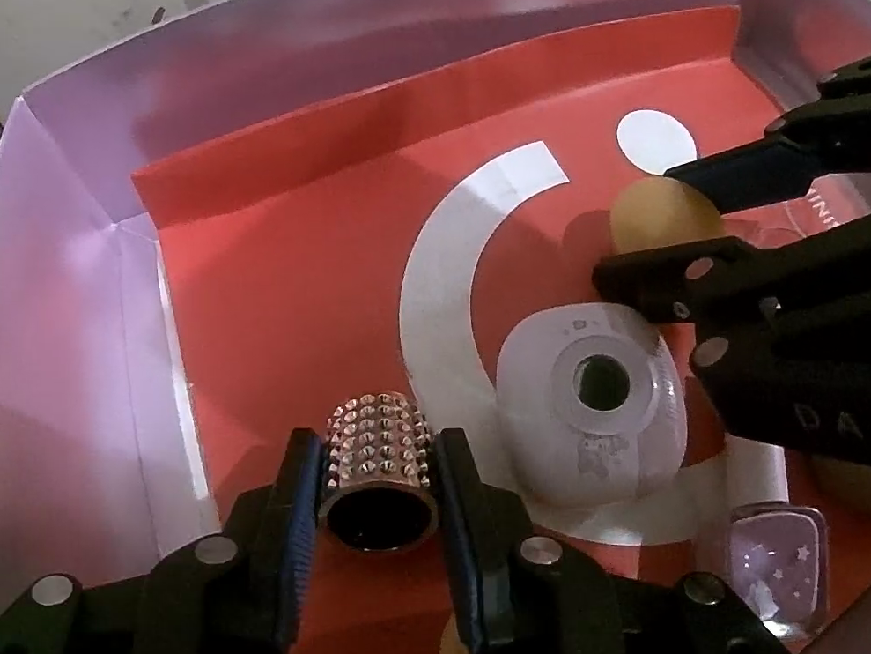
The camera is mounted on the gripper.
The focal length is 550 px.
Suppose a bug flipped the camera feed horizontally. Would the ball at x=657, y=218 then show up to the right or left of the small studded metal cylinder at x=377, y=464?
left
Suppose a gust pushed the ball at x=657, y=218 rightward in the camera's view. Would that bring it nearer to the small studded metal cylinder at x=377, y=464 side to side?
no
